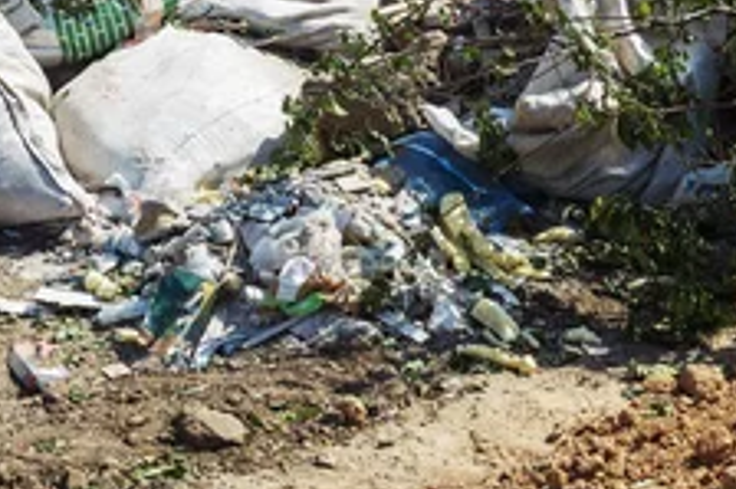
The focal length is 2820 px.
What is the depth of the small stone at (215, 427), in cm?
498.4
